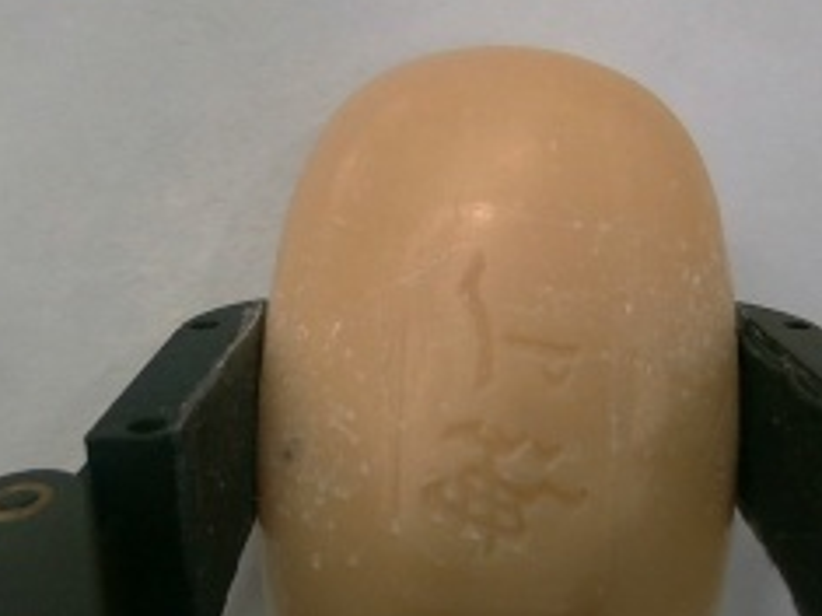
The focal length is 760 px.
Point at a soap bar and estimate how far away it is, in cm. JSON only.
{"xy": [498, 390], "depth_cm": 7.9}
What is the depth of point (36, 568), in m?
0.062
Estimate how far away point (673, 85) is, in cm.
11.7
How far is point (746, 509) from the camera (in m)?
0.095
